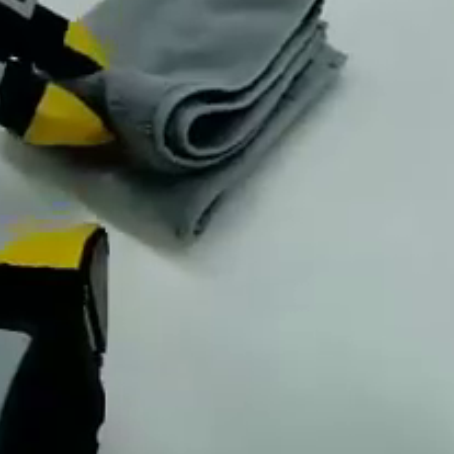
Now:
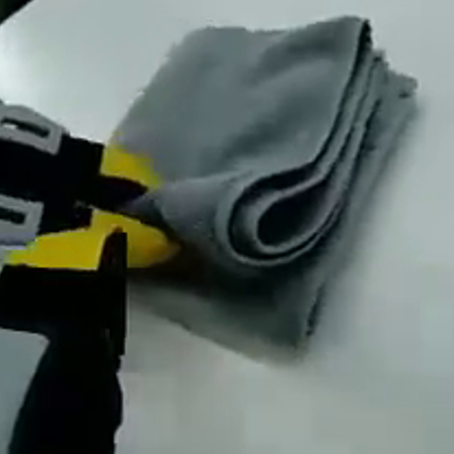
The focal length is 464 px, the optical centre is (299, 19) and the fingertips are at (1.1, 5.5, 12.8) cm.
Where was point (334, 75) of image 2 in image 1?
[282, 26]
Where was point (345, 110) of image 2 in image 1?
[281, 58]
